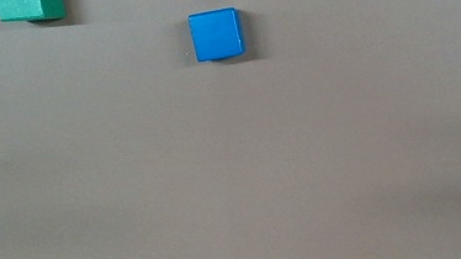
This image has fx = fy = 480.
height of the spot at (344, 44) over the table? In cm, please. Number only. 0
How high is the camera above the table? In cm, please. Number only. 57
